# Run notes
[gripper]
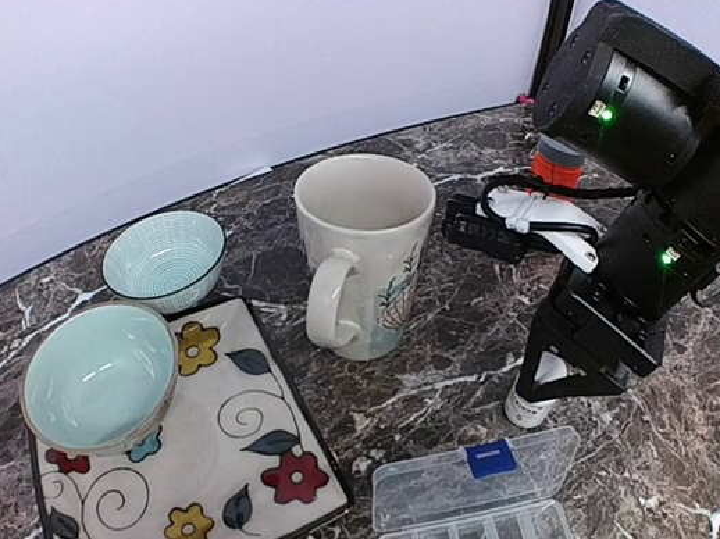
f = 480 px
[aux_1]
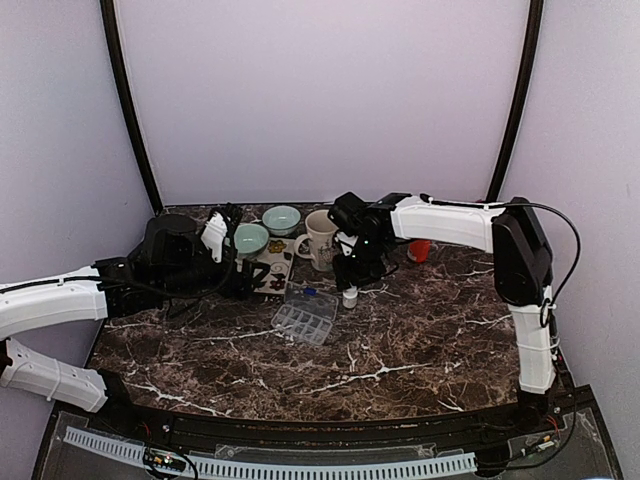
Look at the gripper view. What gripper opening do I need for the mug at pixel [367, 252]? 0.074 meters.
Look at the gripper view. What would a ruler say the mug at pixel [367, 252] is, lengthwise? 0.156 meters.
